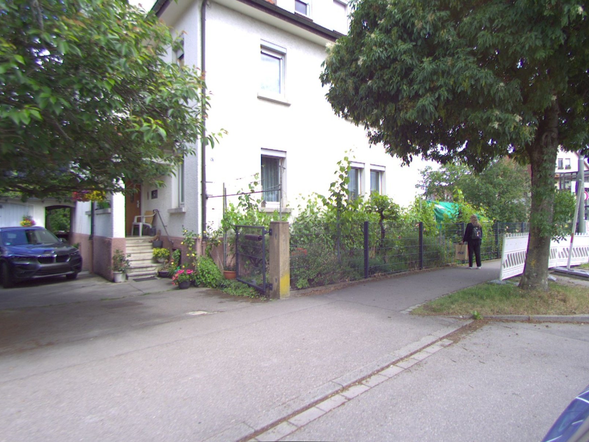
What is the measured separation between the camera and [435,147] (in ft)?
31.3

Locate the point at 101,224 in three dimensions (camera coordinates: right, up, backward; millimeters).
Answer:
(-6082, -111, -11496)

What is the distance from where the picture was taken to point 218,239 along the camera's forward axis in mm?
9819

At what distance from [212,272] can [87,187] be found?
401 cm

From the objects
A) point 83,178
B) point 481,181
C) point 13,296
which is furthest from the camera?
point 481,181

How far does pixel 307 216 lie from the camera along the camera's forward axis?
11504 millimetres

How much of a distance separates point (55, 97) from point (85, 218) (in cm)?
1150

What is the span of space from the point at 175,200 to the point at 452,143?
7.99 meters

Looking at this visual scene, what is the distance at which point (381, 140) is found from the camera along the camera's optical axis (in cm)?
734

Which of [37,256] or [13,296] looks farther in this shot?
[37,256]

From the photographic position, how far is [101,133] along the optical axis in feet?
13.8

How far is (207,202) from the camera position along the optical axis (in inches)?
382

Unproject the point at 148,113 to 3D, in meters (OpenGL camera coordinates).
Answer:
(-1.58, 1.12, -3.95)

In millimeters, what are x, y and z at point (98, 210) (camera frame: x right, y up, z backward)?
(-6182, 330, -11514)

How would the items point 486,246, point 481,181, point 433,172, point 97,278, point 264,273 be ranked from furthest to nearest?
point 433,172 > point 481,181 > point 486,246 > point 97,278 > point 264,273

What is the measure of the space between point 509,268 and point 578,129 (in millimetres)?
3059

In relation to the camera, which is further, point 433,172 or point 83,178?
point 433,172

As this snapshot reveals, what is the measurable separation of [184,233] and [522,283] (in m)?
7.57

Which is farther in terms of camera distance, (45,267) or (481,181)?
(481,181)

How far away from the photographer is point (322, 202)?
12.2 meters

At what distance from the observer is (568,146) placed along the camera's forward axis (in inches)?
328

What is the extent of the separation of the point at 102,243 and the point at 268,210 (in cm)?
507

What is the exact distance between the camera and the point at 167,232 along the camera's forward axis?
445 inches
